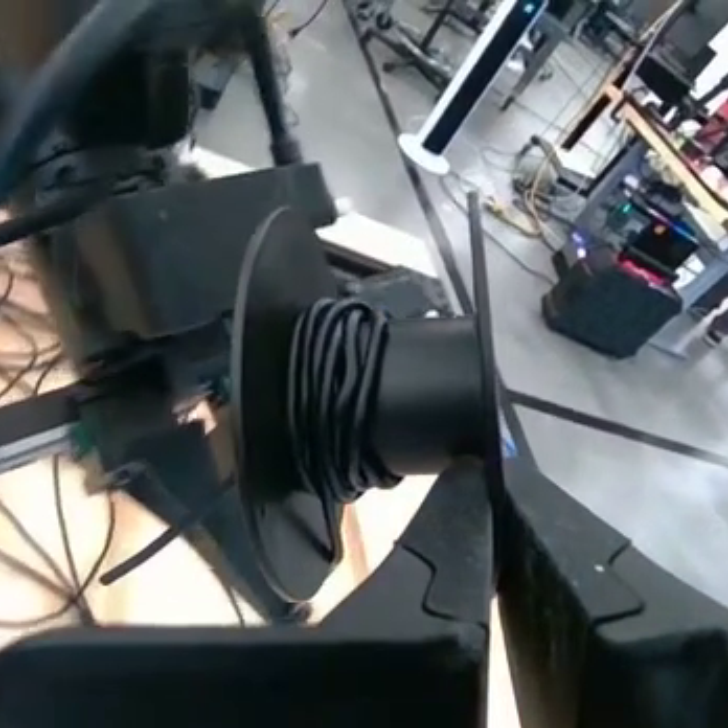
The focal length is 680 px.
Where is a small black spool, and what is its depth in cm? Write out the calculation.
Pixel: (365, 390)
Opposite edges: (235, 408), (494, 390)
Span in pixels = sqrt((494 - 235)**2 + (408 - 390)**2) = 260 px
True span ~ 4.1 cm
Depth = focal length * true span / span in pixels = 680 * 4.1 / 260 = 10.7 cm
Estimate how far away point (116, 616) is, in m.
0.363
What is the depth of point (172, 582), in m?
0.392
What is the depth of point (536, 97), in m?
5.146
